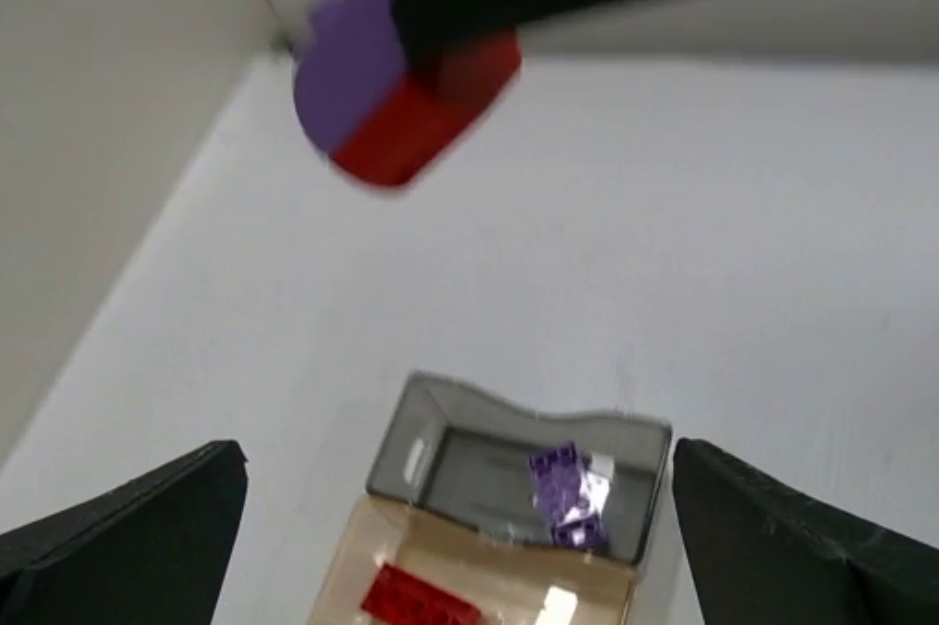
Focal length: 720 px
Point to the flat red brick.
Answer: [423, 609]
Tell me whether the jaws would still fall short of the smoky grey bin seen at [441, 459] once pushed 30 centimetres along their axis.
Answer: no
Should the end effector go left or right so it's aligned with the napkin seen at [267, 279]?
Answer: not in the image
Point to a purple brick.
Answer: [569, 495]
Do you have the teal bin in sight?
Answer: no
